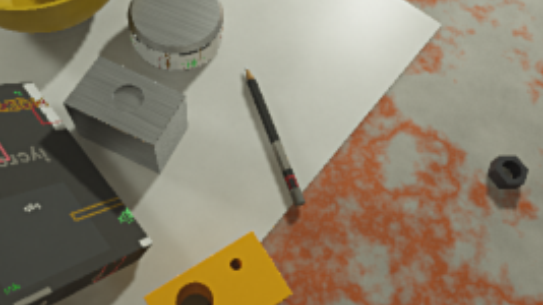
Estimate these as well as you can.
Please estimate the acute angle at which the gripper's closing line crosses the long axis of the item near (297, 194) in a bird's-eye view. 70°
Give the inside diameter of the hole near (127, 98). 0.9 inches
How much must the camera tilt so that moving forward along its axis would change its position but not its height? 65°
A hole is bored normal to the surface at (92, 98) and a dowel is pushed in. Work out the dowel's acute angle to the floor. 90°
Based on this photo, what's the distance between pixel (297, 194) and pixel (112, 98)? 6.3 inches
